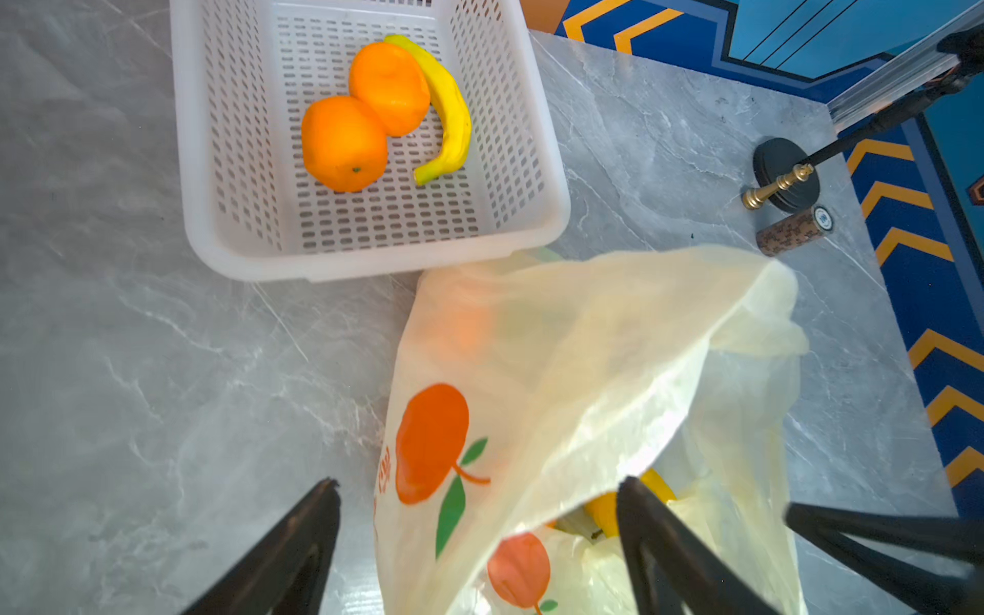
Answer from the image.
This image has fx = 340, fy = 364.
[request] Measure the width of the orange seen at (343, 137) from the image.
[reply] 6.8 cm.
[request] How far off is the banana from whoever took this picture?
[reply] 35.9 cm.
